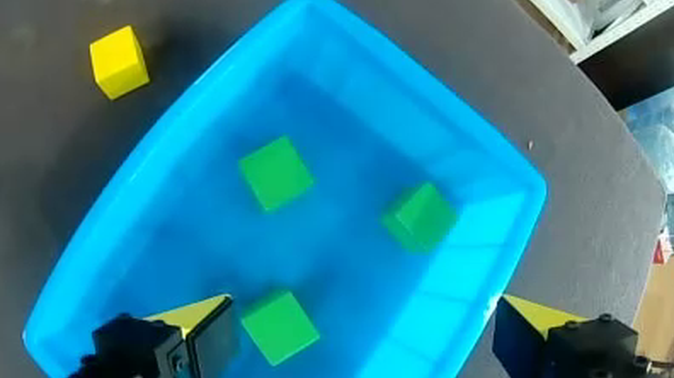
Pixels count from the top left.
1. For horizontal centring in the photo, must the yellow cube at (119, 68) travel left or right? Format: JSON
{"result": "right"}
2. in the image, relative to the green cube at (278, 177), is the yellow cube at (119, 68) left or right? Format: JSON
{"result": "left"}
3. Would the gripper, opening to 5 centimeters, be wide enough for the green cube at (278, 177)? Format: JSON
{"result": true}
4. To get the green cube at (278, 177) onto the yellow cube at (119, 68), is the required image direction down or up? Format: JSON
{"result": "up"}
